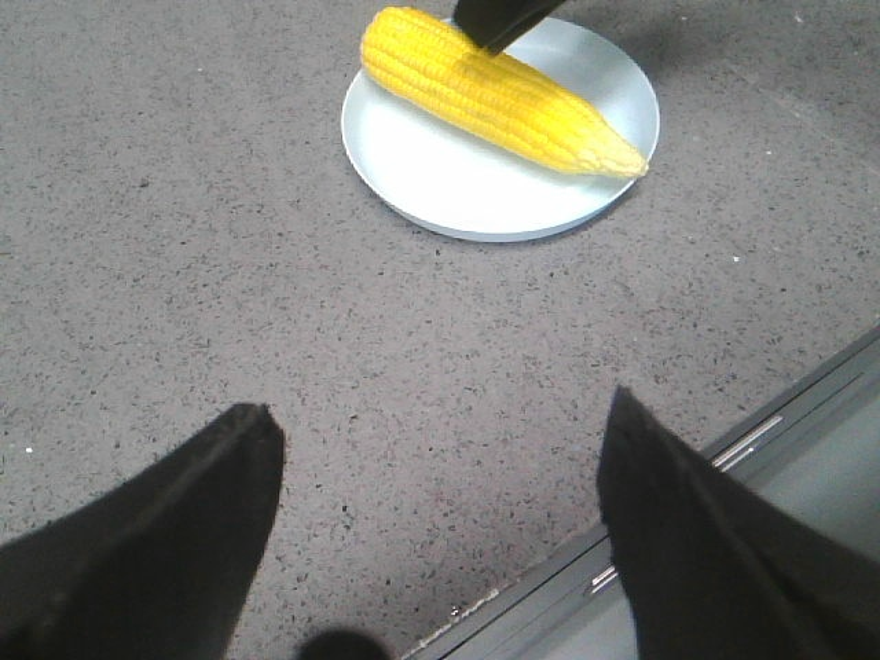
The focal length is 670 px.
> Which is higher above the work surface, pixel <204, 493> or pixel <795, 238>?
pixel <204, 493>
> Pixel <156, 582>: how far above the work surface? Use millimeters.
208 mm
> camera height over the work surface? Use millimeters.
290 mm
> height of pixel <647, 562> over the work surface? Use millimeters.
187 mm
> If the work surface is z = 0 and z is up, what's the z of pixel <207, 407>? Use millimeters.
0 mm
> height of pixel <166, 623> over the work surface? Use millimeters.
203 mm
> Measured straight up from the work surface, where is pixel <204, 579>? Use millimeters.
197 mm
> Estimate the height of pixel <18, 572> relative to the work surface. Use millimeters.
221 mm
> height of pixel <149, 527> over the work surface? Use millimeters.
214 mm
